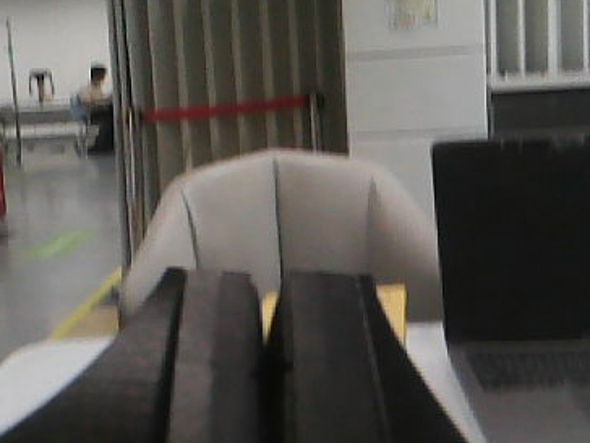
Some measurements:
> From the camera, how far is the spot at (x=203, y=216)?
1186mm
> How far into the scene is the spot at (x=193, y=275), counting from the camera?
116mm
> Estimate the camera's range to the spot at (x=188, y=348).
98mm
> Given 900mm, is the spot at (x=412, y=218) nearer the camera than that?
no
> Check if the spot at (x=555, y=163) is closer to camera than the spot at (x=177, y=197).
yes
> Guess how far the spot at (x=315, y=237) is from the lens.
1209mm
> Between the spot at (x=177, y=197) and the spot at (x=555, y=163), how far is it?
577mm
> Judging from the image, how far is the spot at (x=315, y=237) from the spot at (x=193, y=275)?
1094mm
